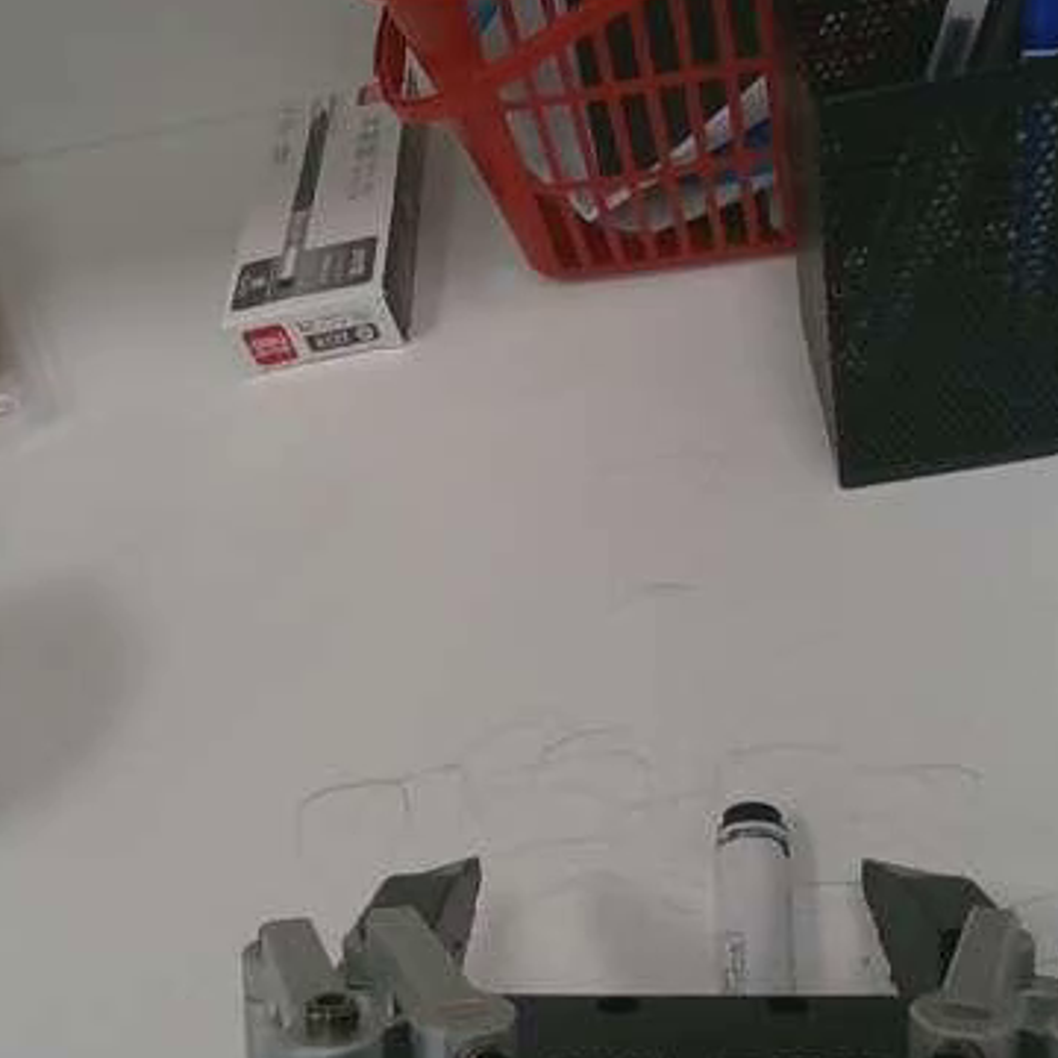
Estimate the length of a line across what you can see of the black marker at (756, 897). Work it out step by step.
Actual span ≈ 1.6 cm
Opposite edges: (715, 899), (795, 897)
Apparent span = √((795 − 715)² + (899 − 897)²) = 80 px
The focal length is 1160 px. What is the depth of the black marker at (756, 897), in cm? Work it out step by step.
Distance from the camera = focal length × actual span / apparent span = 1160 × 1.6 / 80 = 23.2 cm
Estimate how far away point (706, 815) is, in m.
0.260
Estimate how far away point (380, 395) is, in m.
0.373
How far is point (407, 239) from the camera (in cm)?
40.7
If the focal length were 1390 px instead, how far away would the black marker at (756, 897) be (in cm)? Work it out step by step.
Distance from the camera = focal length × actual span / apparent span = 1390 × 1.6 / 80 = 27.8 cm
